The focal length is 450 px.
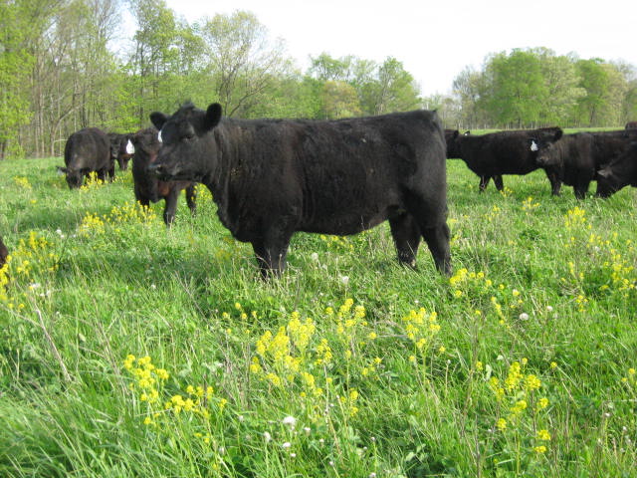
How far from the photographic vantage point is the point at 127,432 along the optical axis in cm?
210

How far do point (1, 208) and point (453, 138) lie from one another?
13694mm

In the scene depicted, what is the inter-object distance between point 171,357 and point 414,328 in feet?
5.59

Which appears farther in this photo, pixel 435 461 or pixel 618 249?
pixel 618 249

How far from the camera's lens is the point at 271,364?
3.09m

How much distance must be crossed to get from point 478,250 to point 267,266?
2635 mm

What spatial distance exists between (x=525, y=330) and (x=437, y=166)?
2.49m

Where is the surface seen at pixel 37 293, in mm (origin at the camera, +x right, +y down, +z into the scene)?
(-2473, 477, 3961)

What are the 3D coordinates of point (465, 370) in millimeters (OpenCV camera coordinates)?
(991, 890, 3039)

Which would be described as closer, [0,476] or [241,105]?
[0,476]

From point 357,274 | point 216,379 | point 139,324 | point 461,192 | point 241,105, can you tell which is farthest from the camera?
point 241,105

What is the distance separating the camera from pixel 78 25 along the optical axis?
124ft

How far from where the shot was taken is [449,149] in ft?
54.2

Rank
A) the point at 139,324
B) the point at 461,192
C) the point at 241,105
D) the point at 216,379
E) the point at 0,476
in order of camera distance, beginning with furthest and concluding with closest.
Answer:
the point at 241,105
the point at 461,192
the point at 139,324
the point at 216,379
the point at 0,476

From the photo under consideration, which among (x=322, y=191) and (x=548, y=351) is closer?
(x=548, y=351)

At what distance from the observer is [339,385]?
2695mm

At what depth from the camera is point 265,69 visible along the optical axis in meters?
45.6

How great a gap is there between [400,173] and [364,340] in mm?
2416

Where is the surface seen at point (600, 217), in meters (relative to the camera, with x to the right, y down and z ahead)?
(5.10, -0.39, 8.13)

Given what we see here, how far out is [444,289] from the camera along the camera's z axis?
4.32 metres

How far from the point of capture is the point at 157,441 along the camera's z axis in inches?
81.0

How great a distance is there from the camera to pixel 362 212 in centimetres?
517

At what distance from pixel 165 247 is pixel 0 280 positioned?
99.3 inches
